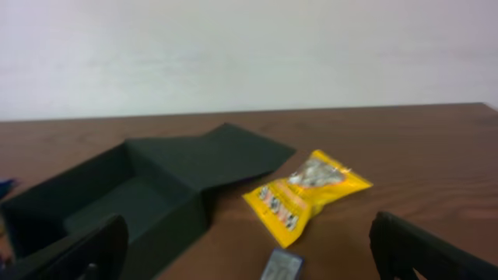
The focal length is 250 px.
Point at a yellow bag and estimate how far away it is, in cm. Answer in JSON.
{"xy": [306, 194], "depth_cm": 33.8}
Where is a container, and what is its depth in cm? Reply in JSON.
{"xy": [148, 194], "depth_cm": 42.1}
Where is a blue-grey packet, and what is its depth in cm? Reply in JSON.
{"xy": [282, 267], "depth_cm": 28.7}
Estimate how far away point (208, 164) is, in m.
0.41
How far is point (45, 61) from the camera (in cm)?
61.7
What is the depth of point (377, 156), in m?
0.47
